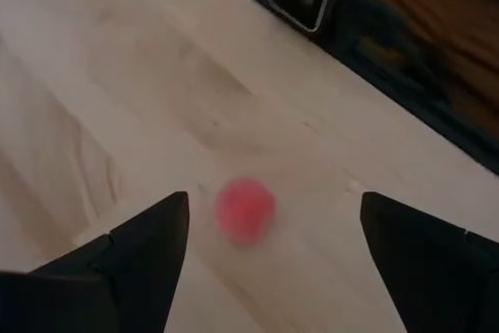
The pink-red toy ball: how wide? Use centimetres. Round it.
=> About 3 centimetres across.
